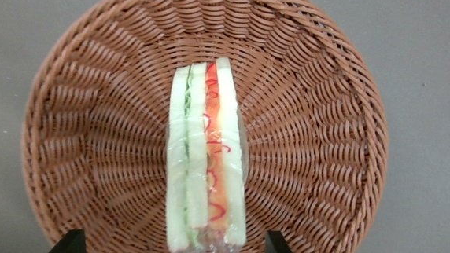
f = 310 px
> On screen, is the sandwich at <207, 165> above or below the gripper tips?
The sandwich at <207, 165> appears above the gripper tips in the 2D image.
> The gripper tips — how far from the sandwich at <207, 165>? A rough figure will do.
It measures 48 mm.
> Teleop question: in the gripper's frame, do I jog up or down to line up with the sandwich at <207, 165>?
Go up.
